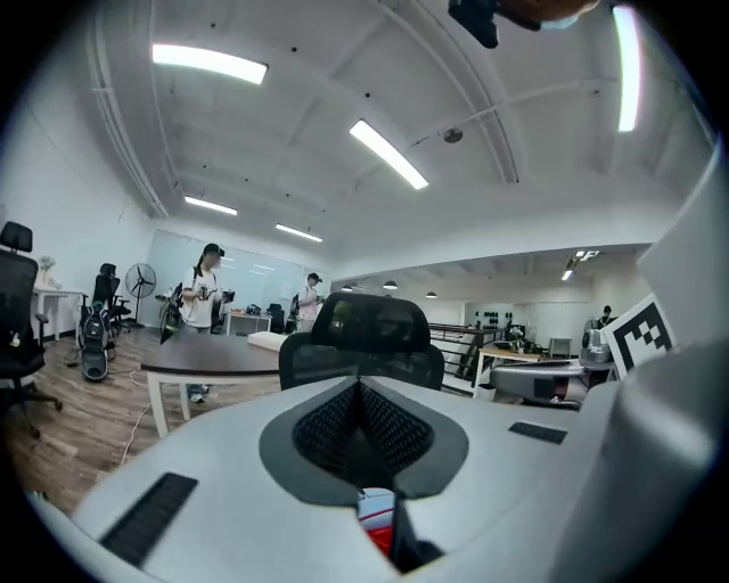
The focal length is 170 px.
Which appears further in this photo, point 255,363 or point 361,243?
point 361,243

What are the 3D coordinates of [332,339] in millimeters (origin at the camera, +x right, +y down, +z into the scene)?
(-90, 142, 488)

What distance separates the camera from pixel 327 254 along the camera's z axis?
5841 millimetres

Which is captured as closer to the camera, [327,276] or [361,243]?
[361,243]

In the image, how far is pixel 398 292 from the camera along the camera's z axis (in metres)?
7.398

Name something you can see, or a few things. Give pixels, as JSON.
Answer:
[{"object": "white ceiling", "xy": [341, 70]}]

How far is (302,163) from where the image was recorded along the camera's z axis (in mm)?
2818

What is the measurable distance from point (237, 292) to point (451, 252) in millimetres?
5170

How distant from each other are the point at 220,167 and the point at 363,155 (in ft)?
10.342

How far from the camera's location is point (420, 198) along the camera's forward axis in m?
3.435

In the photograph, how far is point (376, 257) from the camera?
4313mm

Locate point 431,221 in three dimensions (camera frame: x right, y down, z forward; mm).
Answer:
(1391, -1433, 3231)

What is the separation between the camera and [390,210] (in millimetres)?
4087

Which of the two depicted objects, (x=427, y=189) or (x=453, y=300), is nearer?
(x=427, y=189)

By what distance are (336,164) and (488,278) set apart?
6.398m

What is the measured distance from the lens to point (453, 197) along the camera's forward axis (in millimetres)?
2882

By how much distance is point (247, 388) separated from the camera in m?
1.712

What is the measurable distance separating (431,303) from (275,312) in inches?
224.40
